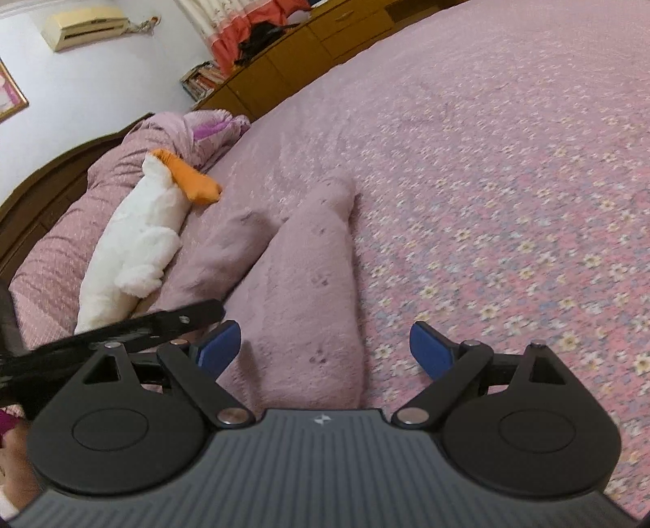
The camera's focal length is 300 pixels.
Let me know the depth of the white plush duck at x=138, y=244.
0.58 m
Let me know the depth of the bed at x=508, y=183.
0.21 m
Let me know the depth of pixel x=232, y=186.
0.72 m
Let me know the depth of pixel x=283, y=110.
1.15 m
Let me know the depth of pixel x=540, y=255.
0.16 m
